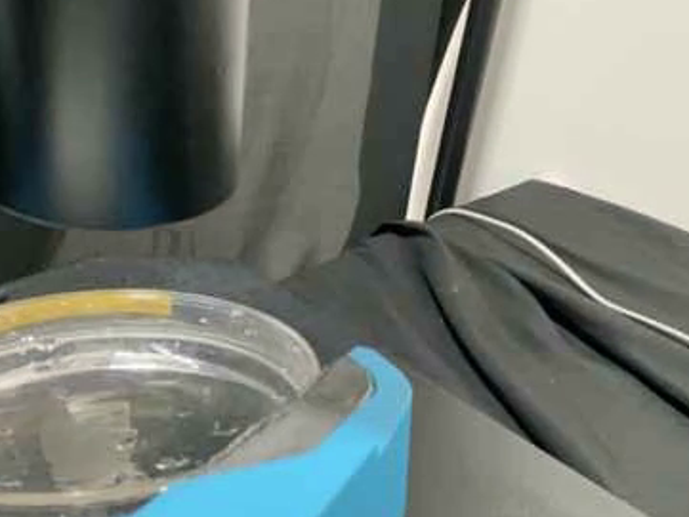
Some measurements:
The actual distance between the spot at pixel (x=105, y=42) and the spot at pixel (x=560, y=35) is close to 0.800 meters.
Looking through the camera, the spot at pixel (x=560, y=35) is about 0.852 meters away.
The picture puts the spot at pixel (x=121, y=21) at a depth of 0.114 meters.
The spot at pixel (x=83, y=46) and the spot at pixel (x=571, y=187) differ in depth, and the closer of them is the spot at pixel (x=83, y=46).
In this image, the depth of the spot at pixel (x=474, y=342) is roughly 0.584 meters.
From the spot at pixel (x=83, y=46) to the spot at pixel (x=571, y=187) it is 0.822 meters.
